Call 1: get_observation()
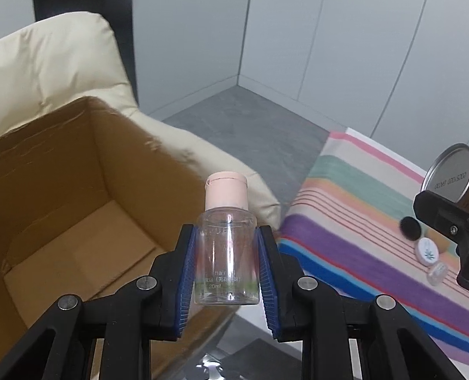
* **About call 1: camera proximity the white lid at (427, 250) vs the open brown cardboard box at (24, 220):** The open brown cardboard box
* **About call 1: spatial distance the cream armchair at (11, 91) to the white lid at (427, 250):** 81.5 centimetres
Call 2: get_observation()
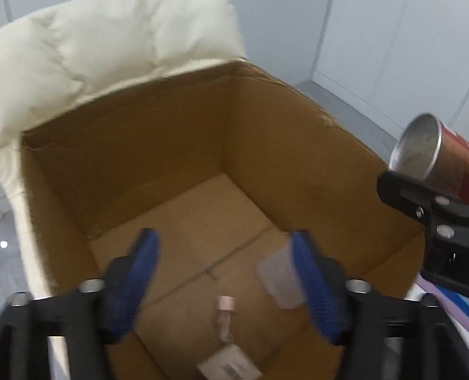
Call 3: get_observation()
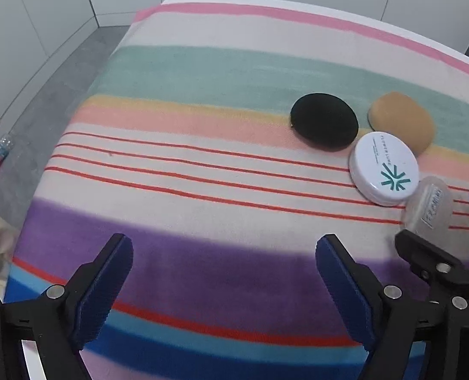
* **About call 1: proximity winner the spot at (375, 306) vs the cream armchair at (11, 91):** The spot at (375, 306)
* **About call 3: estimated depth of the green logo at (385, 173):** 16.1 centimetres
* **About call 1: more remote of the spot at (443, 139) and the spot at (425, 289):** The spot at (443, 139)
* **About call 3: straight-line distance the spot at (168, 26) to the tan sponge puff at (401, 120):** 27.3 centimetres
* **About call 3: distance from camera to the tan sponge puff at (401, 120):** 18.5 centimetres
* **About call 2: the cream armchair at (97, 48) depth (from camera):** 33.7 centimetres
